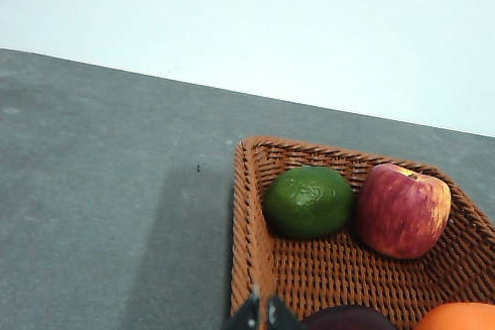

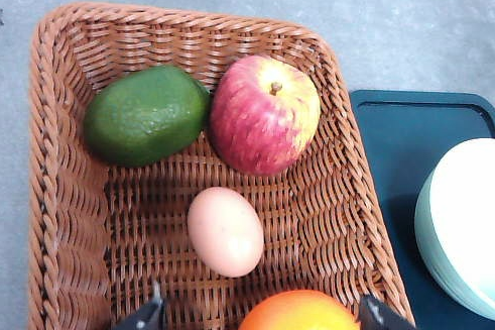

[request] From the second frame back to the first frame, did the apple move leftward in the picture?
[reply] No
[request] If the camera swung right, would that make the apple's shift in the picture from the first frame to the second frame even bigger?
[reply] Yes
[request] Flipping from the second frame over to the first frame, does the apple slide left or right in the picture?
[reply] Right
